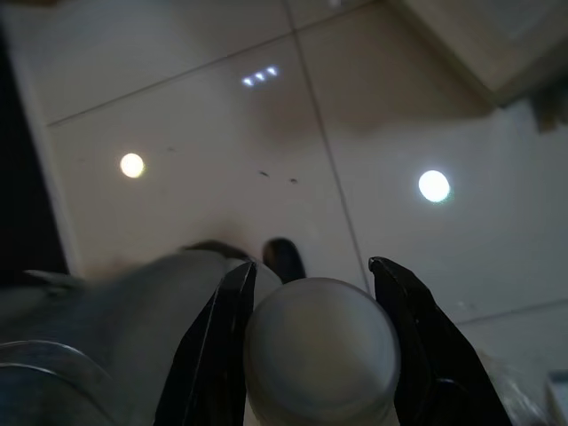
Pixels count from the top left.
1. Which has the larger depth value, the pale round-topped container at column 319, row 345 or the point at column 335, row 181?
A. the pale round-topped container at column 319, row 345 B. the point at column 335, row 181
B
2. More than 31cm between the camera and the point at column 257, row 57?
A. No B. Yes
B
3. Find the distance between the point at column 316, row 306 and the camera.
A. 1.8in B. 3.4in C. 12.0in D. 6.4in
B
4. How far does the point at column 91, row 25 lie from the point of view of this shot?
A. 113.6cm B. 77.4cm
B
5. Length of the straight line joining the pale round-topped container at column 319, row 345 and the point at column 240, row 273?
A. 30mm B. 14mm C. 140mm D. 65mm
A
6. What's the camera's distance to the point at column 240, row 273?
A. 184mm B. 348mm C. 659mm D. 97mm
D
